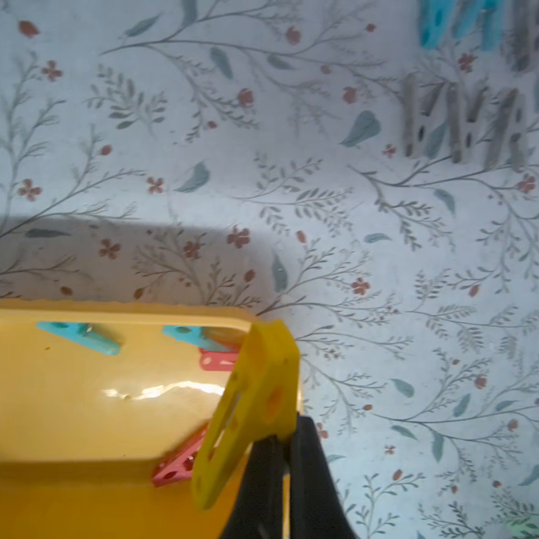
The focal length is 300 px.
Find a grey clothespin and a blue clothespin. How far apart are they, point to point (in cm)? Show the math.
Grey clothespin: pixel (509, 128), depth ≈ 24.3 cm
Blue clothespin: pixel (461, 30), depth ≈ 23.2 cm
Gap in the image plane ≈ 8.0 cm
Depth gap = 24.3 − 23.2 = 1.1 cm
Distance = √(gap in the image plane² + depth gap²) = √(8.0² + 1.1²) = 8.1 cm
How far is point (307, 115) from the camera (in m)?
0.227
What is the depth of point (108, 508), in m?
0.224
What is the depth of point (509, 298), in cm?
26.8
